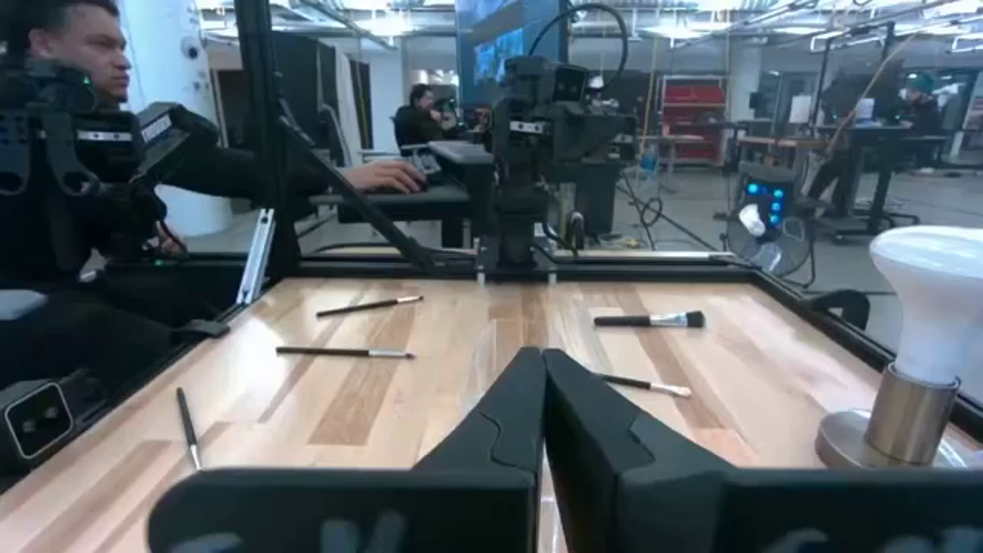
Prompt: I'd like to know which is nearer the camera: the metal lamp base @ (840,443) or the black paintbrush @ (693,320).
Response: The metal lamp base

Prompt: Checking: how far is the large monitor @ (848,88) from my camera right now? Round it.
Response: Approximately 398 cm

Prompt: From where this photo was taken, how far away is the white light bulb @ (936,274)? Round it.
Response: Approximately 30 cm

